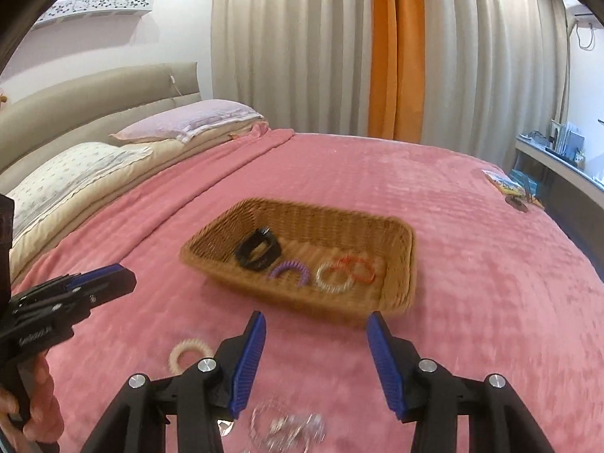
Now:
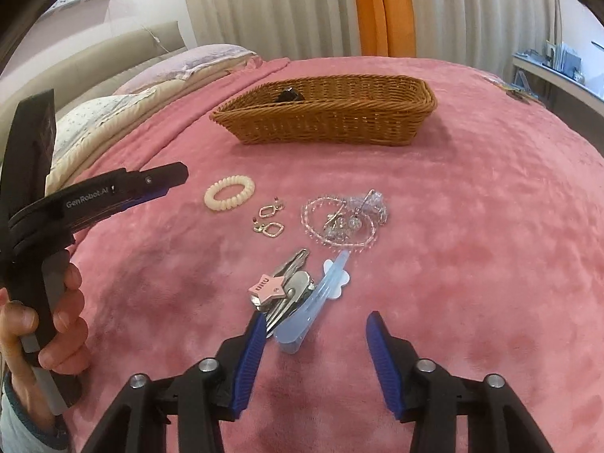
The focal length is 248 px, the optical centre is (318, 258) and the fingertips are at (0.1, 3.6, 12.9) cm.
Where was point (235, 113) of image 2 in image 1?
[200, 268]
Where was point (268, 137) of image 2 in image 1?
[236, 286]
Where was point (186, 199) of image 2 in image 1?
[152, 348]
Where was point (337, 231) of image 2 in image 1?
[275, 444]
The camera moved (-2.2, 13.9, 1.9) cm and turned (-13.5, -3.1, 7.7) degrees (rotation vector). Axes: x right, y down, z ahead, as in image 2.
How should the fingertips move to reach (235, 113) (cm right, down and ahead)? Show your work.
Same point in image 1: (200, 268)
Lens distortion: too large to triangulate
Estimated depth ≈ 24.9 cm
Right of the camera ≈ -10.0 cm
Down from the camera ≈ -17.5 cm
Offset = (right, down, depth) - fingertips = (-10.0, -17.5, 24.9) - (0.1, 3.6, 12.9) = (-10.1, -21.1, 12.0) cm
Is that point where the fingertips would close? no
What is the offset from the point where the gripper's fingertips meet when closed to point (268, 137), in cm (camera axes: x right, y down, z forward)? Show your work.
Same point in image 1: (236, 286)
Lens distortion: too large to triangulate
Estimated depth ≈ 29.4 cm
Right of the camera ≈ -6.5 cm
Down from the camera ≈ -16.0 cm
Offset = (right, down, depth) - fingertips = (-6.5, -16.0, 29.4) - (0.1, 3.6, 12.9) = (-6.6, -19.6, 16.5) cm
Is that point where the fingertips would close? no
